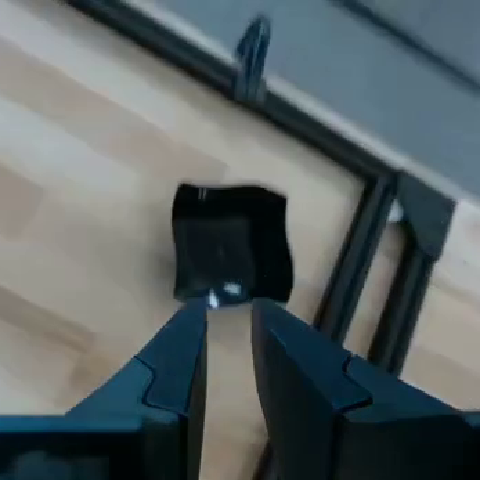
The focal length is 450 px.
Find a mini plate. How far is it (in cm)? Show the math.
Location: (231, 249)
Edges: (232, 187), (232, 305)
Apparent size = 305 − 187 = 118 px
Real size ≈ 8.3 cm
Depth = focal length × real size ÷ apparent size = 450 × 8.3 ÷ 118 = 31.7 cm
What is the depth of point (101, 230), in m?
0.333
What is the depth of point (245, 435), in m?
0.329
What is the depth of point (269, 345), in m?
0.091
